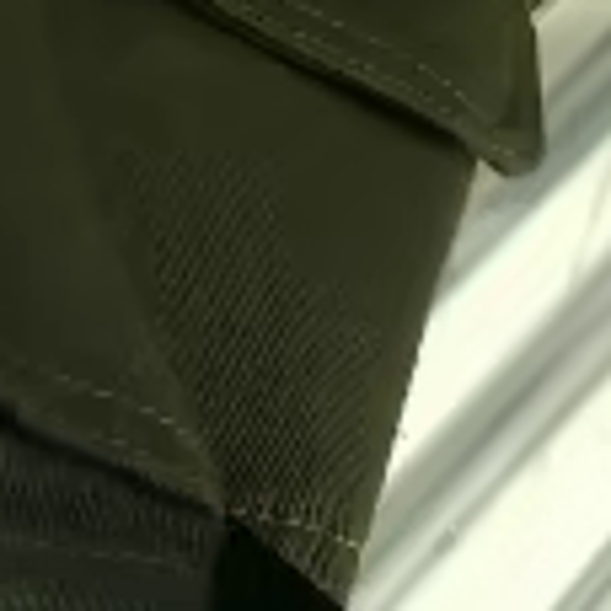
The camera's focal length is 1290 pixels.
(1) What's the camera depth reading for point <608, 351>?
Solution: 53.5 centimetres
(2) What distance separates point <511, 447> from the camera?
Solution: 50.1 centimetres
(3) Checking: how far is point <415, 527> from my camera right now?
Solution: 46.9 centimetres
